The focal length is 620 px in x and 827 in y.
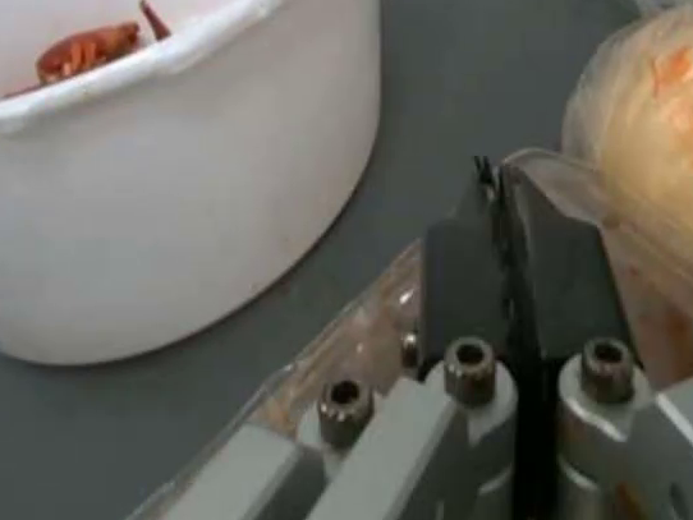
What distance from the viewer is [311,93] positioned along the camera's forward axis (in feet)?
0.673

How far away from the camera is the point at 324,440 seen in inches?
3.72

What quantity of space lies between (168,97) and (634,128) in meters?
0.138

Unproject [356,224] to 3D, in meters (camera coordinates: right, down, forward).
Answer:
(0.005, -0.011, 0.255)

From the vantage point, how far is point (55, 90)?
0.158 meters

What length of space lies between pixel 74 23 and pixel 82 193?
191mm

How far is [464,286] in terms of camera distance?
0.364 feet

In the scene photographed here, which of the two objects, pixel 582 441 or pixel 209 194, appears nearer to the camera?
pixel 582 441

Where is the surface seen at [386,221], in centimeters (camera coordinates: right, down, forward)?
(1.7, -1.2, 25.3)

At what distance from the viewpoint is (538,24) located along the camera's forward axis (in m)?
0.303

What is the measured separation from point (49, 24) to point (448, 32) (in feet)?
0.650

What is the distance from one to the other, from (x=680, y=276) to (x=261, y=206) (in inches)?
5.33

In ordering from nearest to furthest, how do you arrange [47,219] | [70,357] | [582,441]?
[582,441]
[47,219]
[70,357]

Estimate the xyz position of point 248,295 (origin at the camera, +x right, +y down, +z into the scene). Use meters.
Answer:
(-0.034, 0.009, 0.232)

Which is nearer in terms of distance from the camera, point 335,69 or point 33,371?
point 335,69

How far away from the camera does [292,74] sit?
193 mm

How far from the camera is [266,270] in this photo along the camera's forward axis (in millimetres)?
231

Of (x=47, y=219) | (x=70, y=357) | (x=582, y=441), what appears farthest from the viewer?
(x=70, y=357)

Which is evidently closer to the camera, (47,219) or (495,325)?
(495,325)

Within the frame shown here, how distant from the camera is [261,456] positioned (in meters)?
0.080

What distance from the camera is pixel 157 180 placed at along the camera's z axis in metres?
0.181

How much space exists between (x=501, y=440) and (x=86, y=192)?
127 millimetres

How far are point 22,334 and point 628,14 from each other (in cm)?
27.8
